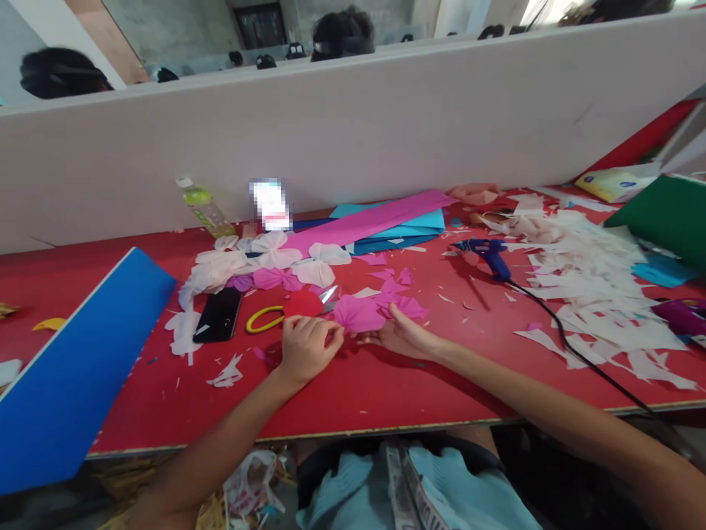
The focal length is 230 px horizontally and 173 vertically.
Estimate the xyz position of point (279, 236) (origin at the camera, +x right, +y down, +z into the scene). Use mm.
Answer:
(-182, -93, 554)

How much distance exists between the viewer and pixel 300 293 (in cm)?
46.0

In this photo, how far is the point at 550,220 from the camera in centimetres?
54.8

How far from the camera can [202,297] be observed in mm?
465

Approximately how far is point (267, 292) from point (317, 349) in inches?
9.48

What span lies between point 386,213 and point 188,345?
57.6 centimetres

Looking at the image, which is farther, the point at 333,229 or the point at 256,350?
the point at 333,229

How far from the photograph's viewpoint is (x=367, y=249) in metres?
0.554

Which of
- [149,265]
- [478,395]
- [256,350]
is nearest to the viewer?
[478,395]

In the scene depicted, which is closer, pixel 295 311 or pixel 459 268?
pixel 295 311

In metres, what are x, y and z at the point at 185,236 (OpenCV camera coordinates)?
(-0.512, -0.117, 0.653)

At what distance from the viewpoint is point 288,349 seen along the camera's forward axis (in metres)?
0.303

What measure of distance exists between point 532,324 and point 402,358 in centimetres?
23.1

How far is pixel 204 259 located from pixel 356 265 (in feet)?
1.250

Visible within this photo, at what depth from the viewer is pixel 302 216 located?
2.128 feet

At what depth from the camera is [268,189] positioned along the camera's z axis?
0.546 meters

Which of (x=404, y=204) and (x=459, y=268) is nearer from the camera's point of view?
(x=459, y=268)

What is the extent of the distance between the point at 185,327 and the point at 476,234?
2.296ft

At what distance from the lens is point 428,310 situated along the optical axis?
427mm

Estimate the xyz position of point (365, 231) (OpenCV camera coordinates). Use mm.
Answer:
(28, -111, 580)

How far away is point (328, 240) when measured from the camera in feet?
1.850

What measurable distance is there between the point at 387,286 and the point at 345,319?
0.530 feet

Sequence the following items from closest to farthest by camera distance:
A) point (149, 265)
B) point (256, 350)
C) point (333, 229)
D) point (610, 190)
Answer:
point (256, 350), point (149, 265), point (333, 229), point (610, 190)
